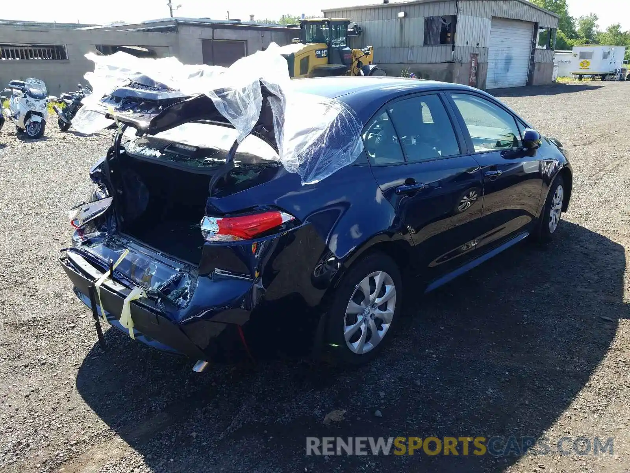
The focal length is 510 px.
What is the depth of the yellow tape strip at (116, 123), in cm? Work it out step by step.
Opposite edges: (109, 104), (118, 132)
Actual size ≈ 15.6 cm
Apparent size = √((118 − 109)² + (132 − 104)²) = 29 px
Distance from the camera = focal length × actual size / apparent size = 510 × 15.6 / 29 = 274.3 cm
